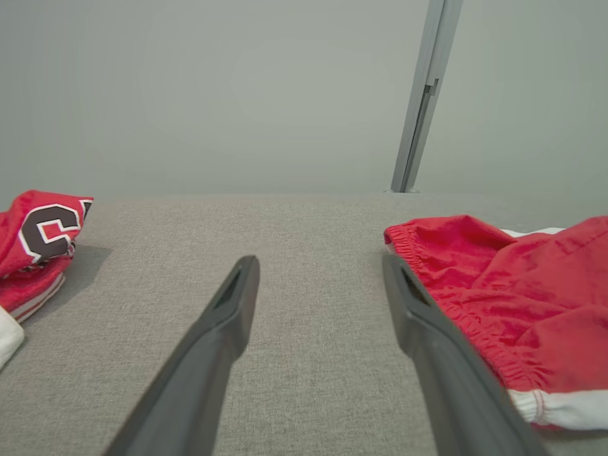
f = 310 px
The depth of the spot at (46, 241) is 24.6 centimeters.
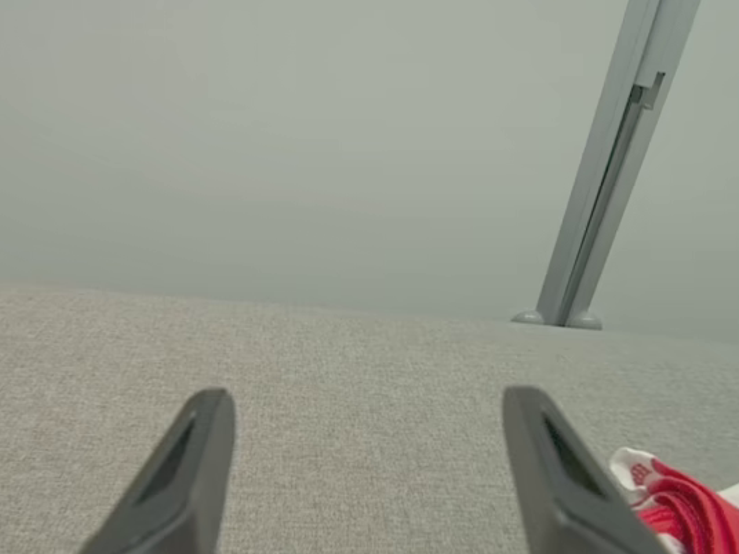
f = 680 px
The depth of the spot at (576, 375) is 37.8 centimeters.
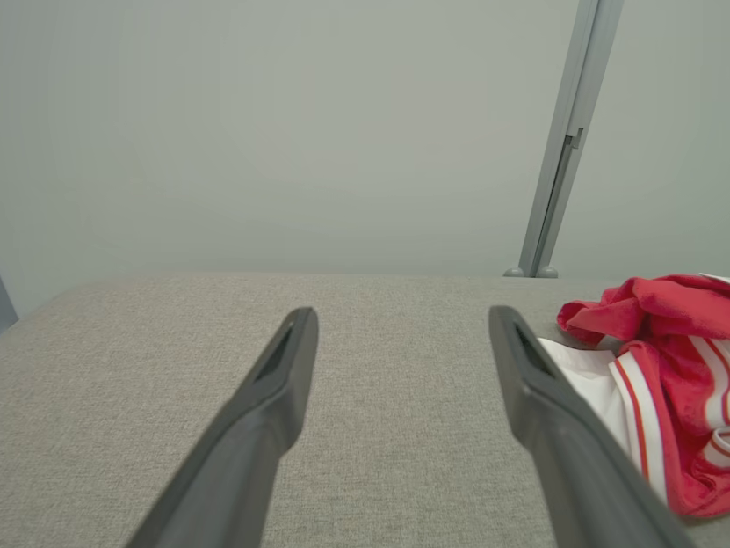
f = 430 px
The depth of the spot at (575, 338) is 36.6 centimeters.
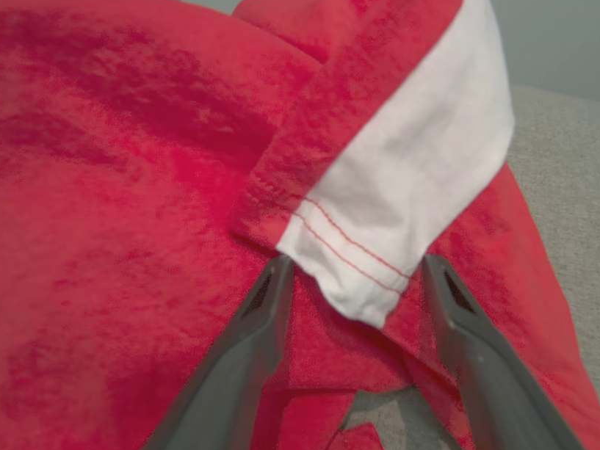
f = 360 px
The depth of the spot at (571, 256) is 15.6 centimeters.
